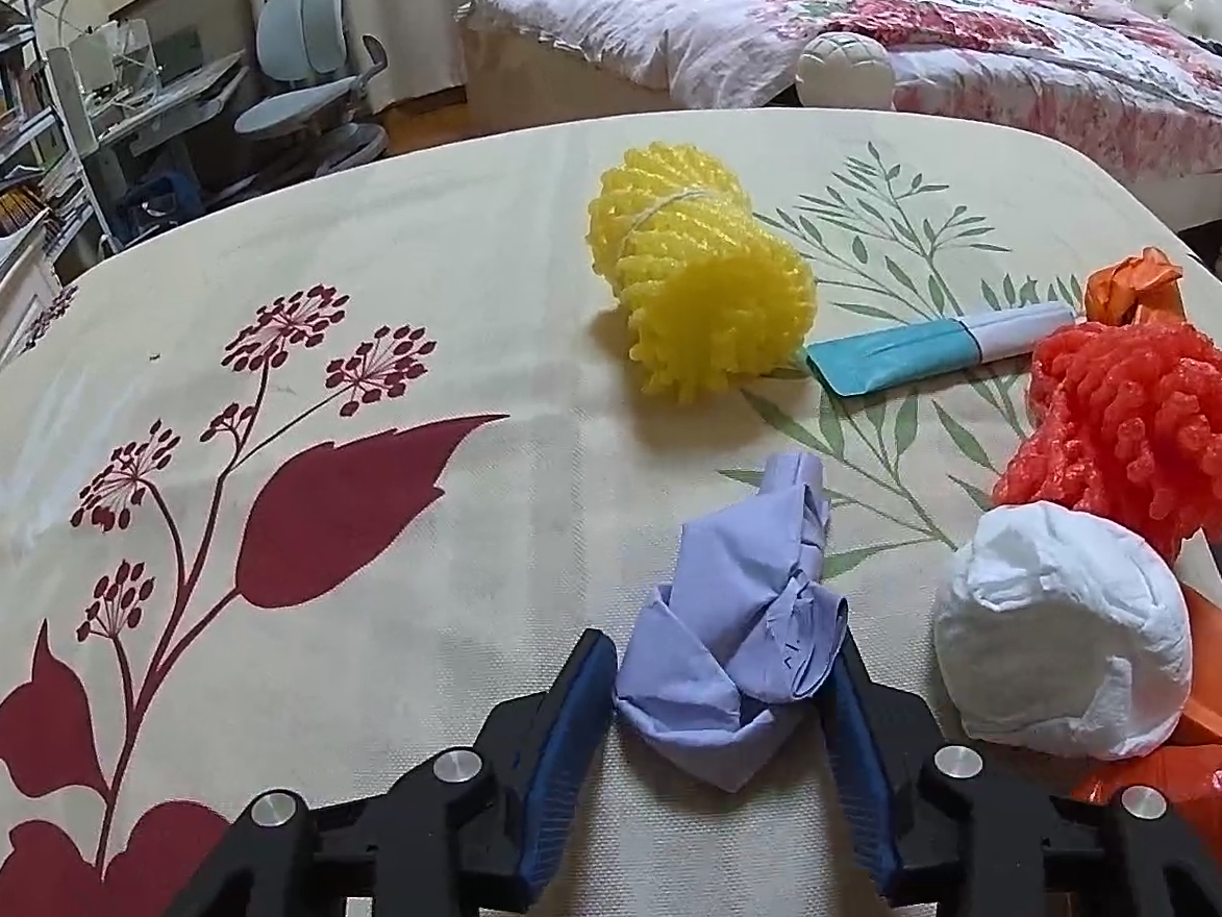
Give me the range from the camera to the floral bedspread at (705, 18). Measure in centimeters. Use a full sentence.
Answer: In camera coordinates, the floral bedspread at (705, 18) has a depth of 53.8cm.
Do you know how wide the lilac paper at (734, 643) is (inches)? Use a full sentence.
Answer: The lilac paper at (734, 643) is roughly 1.3in across.
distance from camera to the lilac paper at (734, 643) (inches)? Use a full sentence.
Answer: Measured from the camera, the lilac paper at (734, 643) is 4.2in away.
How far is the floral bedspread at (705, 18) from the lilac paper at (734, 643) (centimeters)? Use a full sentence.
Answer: The real-world distance between the floral bedspread at (705, 18) and the lilac paper at (734, 643) is approximately 67.1cm.
